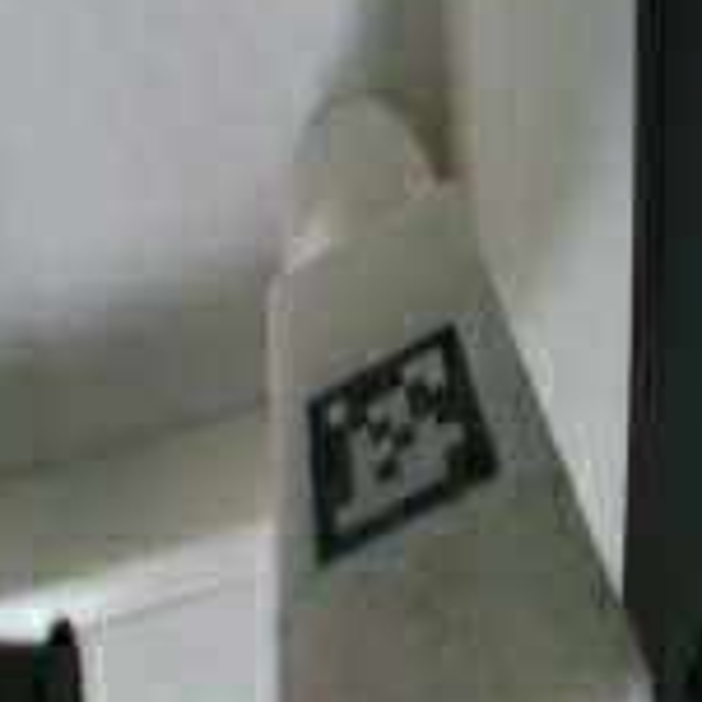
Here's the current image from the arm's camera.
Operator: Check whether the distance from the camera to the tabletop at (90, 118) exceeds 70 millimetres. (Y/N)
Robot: Y
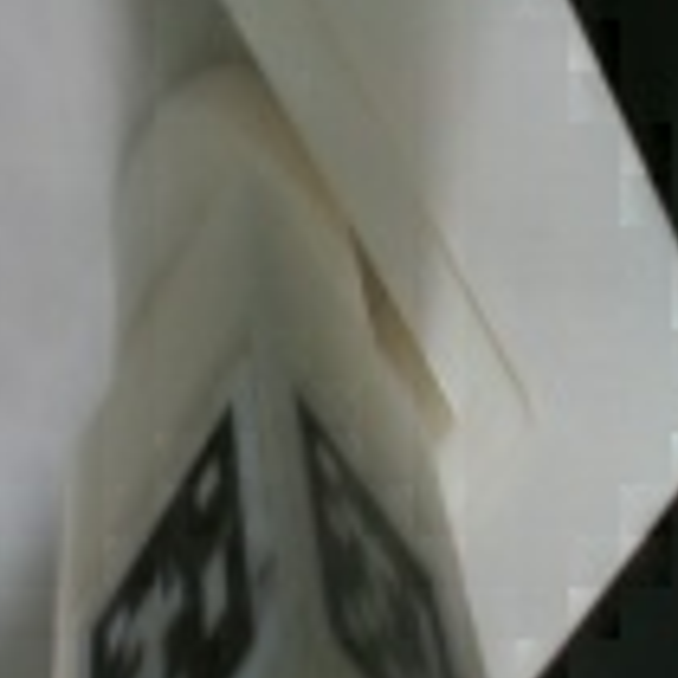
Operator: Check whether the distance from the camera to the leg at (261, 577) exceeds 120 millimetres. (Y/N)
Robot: N
